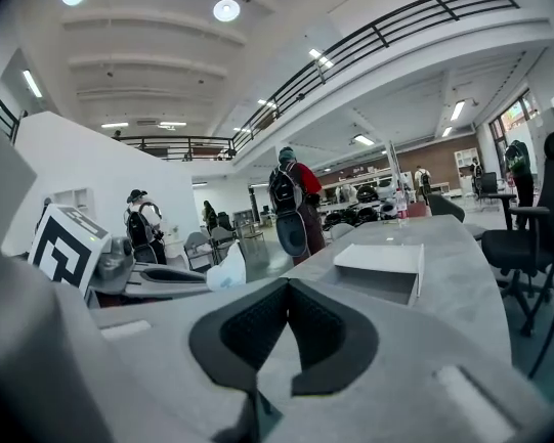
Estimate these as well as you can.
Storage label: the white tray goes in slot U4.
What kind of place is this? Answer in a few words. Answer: A large indoor workspace
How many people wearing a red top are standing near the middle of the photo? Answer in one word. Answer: One
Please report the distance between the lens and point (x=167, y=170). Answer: Point (x=167, y=170) sits about 2.63 meters away.
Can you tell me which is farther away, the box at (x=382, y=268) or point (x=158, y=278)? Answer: The box at (x=382, y=268) is farther.
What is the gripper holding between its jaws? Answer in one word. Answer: Nothing
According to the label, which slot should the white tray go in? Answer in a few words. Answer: Slot U4
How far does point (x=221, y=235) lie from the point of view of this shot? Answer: Looks like 3.21 meters.
